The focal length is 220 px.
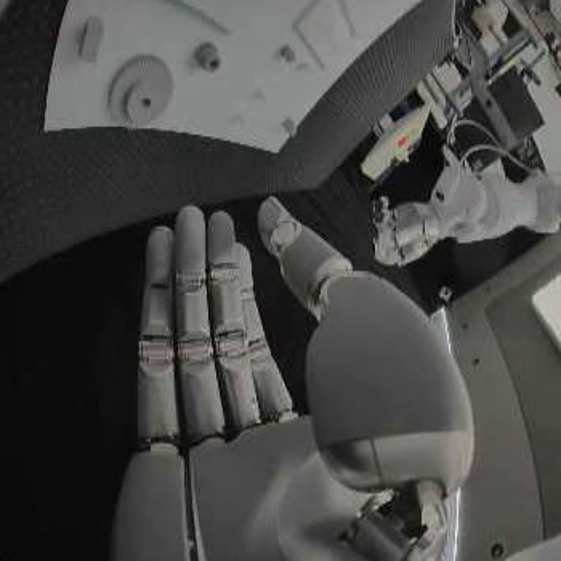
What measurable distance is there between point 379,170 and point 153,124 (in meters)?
1.954

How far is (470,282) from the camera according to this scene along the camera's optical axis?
1.912 m

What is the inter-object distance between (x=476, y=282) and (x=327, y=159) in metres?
2.476

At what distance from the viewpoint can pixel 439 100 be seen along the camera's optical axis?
1.023 metres

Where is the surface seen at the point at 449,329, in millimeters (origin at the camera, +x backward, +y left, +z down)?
(-1934, -1889, 424)

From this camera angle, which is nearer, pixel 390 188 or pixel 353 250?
pixel 353 250

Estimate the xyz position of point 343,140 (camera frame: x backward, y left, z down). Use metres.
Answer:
(-0.577, -0.182, -0.336)

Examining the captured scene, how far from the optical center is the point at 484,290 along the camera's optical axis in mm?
1739

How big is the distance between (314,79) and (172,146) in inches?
9.06

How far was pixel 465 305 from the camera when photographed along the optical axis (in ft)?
6.268

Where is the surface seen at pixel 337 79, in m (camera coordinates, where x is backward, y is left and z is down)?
(-0.320, -0.096, -0.293)

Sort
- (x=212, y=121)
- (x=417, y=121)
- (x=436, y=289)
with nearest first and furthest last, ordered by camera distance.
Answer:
(x=212, y=121) < (x=417, y=121) < (x=436, y=289)

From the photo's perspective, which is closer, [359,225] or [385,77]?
[385,77]

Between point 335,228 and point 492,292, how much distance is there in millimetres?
1977

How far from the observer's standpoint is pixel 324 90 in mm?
326

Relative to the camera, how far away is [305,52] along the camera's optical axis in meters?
0.229

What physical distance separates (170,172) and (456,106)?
4.158 feet

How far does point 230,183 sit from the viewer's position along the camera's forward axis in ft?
1.320

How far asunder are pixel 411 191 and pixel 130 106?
275.5 cm

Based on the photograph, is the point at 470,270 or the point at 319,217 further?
the point at 470,270

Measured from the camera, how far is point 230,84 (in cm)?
21.3

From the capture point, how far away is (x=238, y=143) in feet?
1.049

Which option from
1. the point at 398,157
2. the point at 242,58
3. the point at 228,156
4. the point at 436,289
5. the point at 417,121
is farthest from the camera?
the point at 436,289
